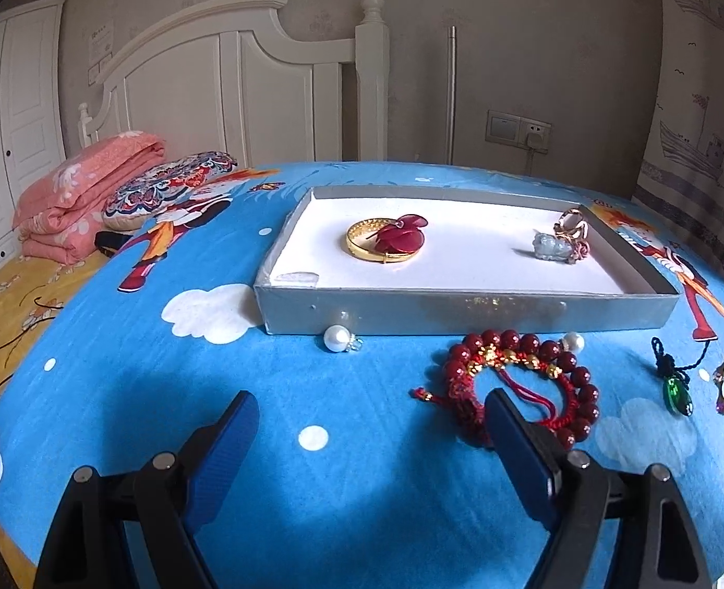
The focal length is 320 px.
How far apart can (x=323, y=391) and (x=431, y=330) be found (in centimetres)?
6.7

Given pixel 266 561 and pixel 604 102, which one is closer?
pixel 266 561

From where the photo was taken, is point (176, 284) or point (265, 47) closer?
point (176, 284)

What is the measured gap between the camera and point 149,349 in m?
0.17

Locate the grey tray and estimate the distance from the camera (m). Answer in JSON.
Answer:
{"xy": [468, 314], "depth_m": 0.165}

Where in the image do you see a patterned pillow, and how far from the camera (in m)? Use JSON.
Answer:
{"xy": [170, 186], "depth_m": 0.579}

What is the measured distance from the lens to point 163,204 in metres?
0.57

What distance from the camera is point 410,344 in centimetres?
17.3

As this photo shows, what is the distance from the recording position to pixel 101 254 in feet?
2.23

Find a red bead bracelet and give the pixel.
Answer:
[525, 379]

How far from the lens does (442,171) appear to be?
18.39 inches

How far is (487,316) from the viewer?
16.6 cm

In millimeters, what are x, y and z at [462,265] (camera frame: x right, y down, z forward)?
(76, -22, 236)

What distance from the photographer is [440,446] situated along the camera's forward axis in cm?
12.3

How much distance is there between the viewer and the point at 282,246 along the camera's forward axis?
0.695 ft

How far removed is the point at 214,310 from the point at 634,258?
344 mm

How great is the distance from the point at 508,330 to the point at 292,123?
2.914 ft

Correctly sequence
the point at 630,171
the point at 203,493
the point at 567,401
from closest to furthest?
the point at 203,493, the point at 567,401, the point at 630,171

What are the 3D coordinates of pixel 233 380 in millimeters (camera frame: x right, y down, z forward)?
(-67, 44, 154)

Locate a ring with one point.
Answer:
[562,240]

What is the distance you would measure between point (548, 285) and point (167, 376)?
26.4 centimetres

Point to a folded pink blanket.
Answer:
[87,201]

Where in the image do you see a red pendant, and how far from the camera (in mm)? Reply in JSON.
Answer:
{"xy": [387, 235], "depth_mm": 230}
